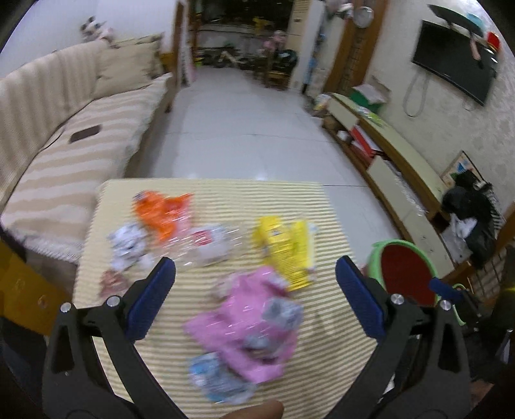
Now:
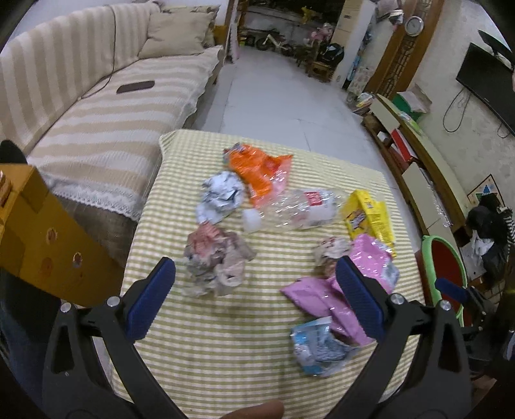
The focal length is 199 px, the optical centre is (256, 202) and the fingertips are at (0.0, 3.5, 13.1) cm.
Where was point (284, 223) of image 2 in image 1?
[188, 262]
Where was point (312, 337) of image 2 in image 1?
[206, 369]
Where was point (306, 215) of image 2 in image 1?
[197, 255]
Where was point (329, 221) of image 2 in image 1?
[231, 255]
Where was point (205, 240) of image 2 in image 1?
[107, 286]
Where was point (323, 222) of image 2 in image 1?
[222, 257]
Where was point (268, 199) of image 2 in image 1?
[172, 240]
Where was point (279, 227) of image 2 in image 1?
[184, 266]
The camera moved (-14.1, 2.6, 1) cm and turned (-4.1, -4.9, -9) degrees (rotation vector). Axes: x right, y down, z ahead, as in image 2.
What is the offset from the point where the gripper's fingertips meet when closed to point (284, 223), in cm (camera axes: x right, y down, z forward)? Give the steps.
In image 1: (188, 262)
Lens distortion: too large to triangulate
Depth by eye ~ 26.7 cm
Right of the camera = (x - centre x) * depth / focal length = (284 - 256) * 26.7 / 199 = 3.8 cm
Down from the camera = (y - centre y) * depth / focal length = (223 - 202) * 26.7 / 199 = 2.8 cm
Offset = (right, down, depth) - fingertips = (3.8, 2.8, 26.7) - (0.0, 3.5, 13.1) = (3.8, -0.7, 13.6) cm
Between the fingers? no
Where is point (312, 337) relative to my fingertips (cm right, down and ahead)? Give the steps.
In image 1: (206, 369)
Lens distortion: too large to triangulate
Depth by eye ~ 18.2 cm
Right of the camera ~ 6.4 cm
Down from the camera ~ 15.4 cm
Offset = (right, down, depth) - fingertips = (6.4, 15.4, 18.2) - (0.0, 3.5, 13.1) = (6.4, 11.9, 5.1) cm
Between the fingers? no
